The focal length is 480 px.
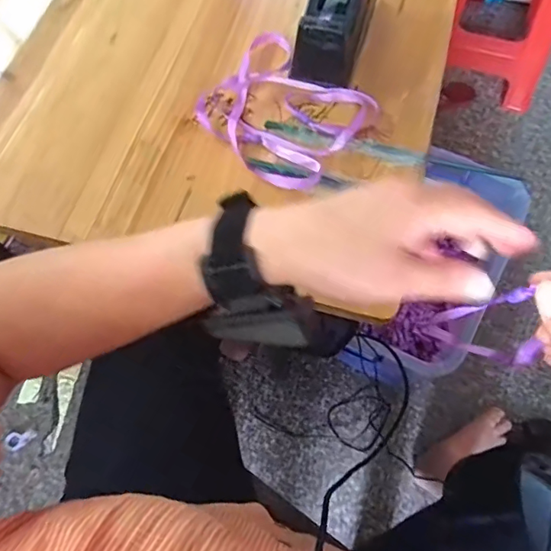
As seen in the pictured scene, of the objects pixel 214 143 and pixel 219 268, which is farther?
pixel 214 143

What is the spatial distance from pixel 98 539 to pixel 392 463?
2.866 feet

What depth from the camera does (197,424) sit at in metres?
0.668

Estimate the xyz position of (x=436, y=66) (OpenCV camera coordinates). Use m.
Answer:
(0.169, -0.219, 0.500)

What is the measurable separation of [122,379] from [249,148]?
0.356 m

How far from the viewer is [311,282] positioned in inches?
10.35

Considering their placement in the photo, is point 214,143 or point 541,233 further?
point 541,233

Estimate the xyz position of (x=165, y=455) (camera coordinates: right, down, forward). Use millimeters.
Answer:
(-148, 241, 641)

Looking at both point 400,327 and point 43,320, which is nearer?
point 43,320

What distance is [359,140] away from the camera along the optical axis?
452 millimetres

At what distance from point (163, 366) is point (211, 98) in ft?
1.171

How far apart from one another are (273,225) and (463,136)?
133.5cm

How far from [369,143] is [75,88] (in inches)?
12.25

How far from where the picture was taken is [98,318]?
30.5 centimetres

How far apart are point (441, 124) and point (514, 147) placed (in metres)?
0.221

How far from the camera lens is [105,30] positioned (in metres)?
0.538

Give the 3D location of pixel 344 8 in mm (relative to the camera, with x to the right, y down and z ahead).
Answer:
(65, -252, 452)

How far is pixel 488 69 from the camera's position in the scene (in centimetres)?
141.6

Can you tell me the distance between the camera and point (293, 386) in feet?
3.553

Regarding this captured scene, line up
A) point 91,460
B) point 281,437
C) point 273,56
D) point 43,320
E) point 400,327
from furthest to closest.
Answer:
point 281,437, point 400,327, point 91,460, point 273,56, point 43,320

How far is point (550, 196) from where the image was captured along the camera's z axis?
1.288 m

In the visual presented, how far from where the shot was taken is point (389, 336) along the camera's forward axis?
36.59 inches

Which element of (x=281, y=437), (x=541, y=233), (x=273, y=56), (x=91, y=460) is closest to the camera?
(x=273, y=56)
